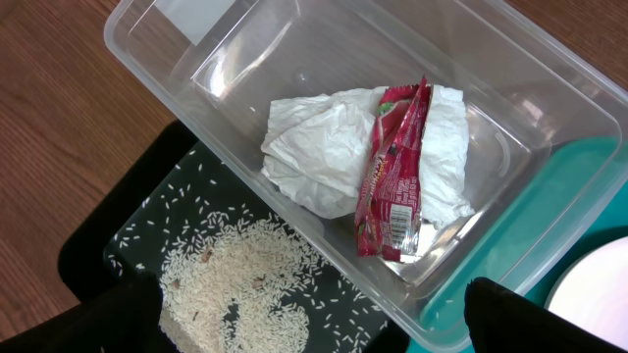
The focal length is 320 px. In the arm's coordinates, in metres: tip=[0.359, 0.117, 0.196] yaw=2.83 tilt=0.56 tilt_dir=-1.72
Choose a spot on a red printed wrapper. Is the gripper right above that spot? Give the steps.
Red printed wrapper: pixel (389, 201)
Where the gripper would land: (329, 249)
Offset right in the image: about 0.043 m
Offset up in the image: about 0.031 m
Image right, in the arm's axes = (cos(yaw), sin(yaw)) = (cos(2.83), sin(2.83)) = (-0.952, 0.307)
Image up, in the arm's axes = (-sin(yaw), cos(yaw)) = (-0.307, -0.952)
Move = offset right * image right + offset up * image up = 0.043 * (-0.952, 0.307) + 0.031 * (-0.307, -0.952) = (-0.050, -0.016) m
New position = tip + move = (0.359, 0.117) + (-0.050, -0.016) = (0.309, 0.101) m
Length of the move = sqrt((-0.050)^2 + (-0.016)^2) = 0.052 m
Lined up (within 0.02 m)? 0.052 >= 0.02, so no
